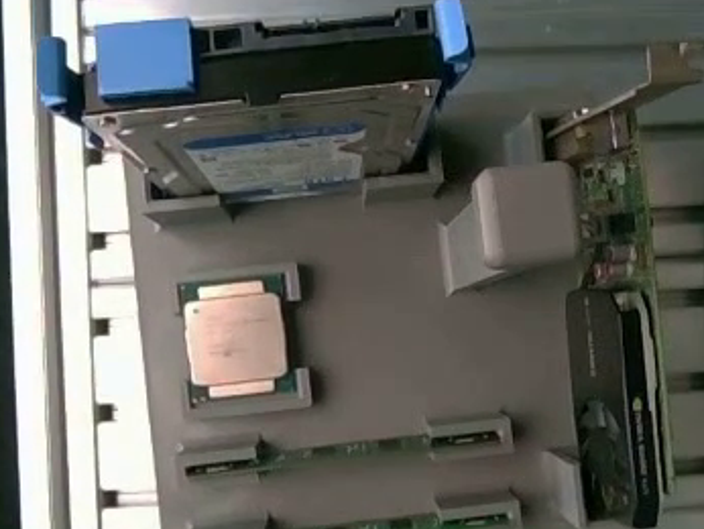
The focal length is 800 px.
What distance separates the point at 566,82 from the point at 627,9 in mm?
48

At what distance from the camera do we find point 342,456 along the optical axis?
0.358m

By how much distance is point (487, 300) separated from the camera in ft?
1.205

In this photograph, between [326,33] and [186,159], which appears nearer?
[326,33]

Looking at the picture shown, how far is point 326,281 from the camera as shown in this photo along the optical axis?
367mm

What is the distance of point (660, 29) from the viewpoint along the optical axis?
15.51 inches

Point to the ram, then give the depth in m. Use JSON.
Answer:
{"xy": [353, 525], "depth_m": 0.351}

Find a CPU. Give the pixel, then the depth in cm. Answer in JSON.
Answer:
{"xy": [235, 342], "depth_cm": 35.1}

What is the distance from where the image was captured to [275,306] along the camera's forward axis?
35.2 centimetres

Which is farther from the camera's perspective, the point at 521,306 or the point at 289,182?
the point at 521,306

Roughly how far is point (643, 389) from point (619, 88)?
0.165 m

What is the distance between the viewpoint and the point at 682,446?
37.3 cm

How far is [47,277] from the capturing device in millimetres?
377

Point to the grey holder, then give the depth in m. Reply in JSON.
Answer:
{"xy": [363, 320], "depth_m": 0.366}

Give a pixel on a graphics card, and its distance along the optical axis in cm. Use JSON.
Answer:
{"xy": [617, 399], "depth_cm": 29.8}

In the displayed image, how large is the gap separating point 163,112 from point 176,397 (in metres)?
0.173

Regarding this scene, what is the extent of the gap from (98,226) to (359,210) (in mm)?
122

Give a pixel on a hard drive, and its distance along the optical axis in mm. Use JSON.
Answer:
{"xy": [271, 114], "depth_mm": 237}

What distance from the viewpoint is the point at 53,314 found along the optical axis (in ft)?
1.238

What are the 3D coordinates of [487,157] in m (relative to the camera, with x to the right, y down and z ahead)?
(0.063, -0.049, 0.374)

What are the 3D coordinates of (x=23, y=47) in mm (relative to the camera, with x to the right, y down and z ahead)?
(-155, -102, 384)

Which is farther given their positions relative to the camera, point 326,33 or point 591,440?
point 591,440
